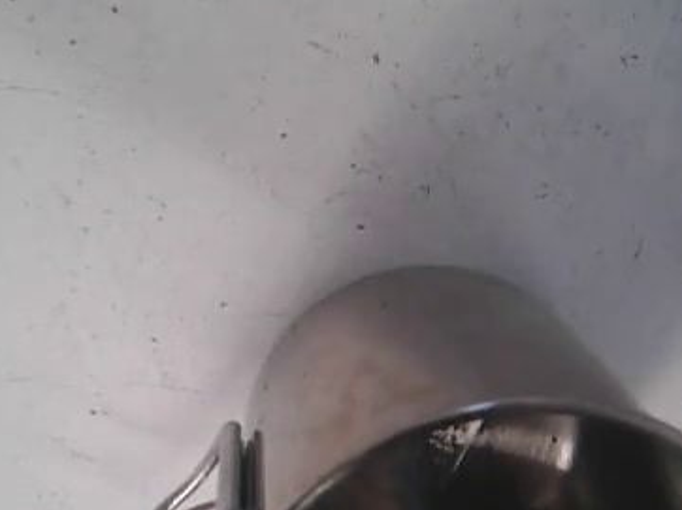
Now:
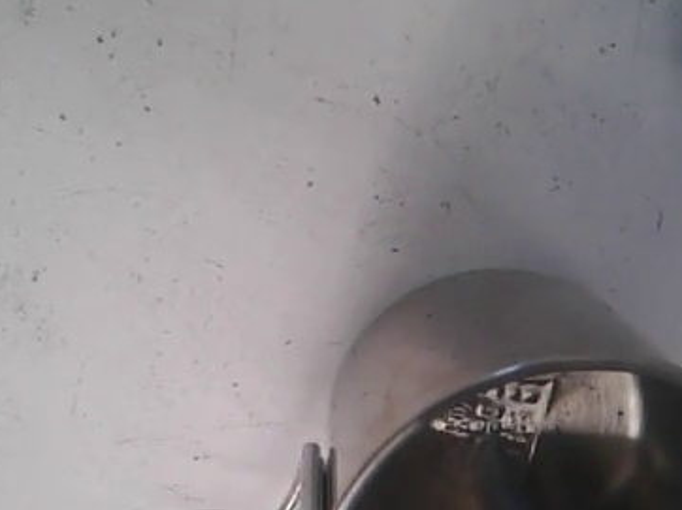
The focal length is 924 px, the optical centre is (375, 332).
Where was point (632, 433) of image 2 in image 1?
[561, 462]
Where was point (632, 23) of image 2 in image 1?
[659, 38]
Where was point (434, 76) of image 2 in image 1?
[443, 47]
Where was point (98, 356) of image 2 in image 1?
[2, 279]
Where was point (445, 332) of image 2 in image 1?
[412, 332]
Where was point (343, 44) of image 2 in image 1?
out of view
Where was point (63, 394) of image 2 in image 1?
out of view
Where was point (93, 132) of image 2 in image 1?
[44, 22]
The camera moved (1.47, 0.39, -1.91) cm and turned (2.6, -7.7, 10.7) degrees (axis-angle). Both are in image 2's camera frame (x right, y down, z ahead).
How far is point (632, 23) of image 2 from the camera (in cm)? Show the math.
Match in image 1: (659, 38)
Lens distortion: small
Corrected for the turn = (659, 38) rotated by (-2.6, 7.7, -10.7) degrees = (736, 10)
Parallax in x = 736 - 632 = 104 px
Pixels from centre = 736 - 375 = 361 px
Depth = (focal length * move right - pixels from centre * move ahead) / parallax = (924 * 1.47 - 361 * (-1.91)) / 104 = (1358.28 - (-689.51)) / 104 = 2047.79 / 104 = 19.7 cm
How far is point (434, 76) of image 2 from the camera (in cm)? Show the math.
Match in image 1: (443, 47)
Lens distortion: small
Corrected for the turn = (443, 47) rotated by (-2.6, 7.7, -10.7) degrees = (517, 69)
Parallax in x = 517 - 434 = 83 px
Pixels from centre = 517 - 375 = 142 px
Depth = (focal length * move right - pixels from centre * move ahead) / parallax = (924 * 1.47 - 142 * (-1.91)) / 83 = (1358.28 - (-271.22)) / 83 = 1629.5 / 83 = 19.6 cm
